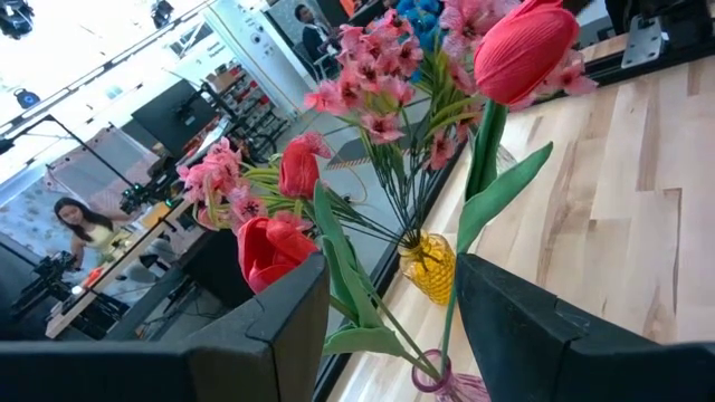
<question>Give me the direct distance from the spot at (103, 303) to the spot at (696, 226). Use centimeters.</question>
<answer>Approximately 313.2 centimeters.</answer>
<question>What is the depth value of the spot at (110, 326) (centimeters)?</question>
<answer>Approximately 249.5 centimeters.</answer>
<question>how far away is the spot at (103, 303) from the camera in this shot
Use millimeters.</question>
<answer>Approximately 2529 millimeters.</answer>
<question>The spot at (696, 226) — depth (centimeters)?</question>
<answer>Approximately 36.5 centimeters.</answer>
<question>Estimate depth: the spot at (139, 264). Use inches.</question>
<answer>Approximately 118.7 inches.</answer>
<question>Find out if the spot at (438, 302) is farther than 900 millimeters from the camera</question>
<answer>No.</answer>
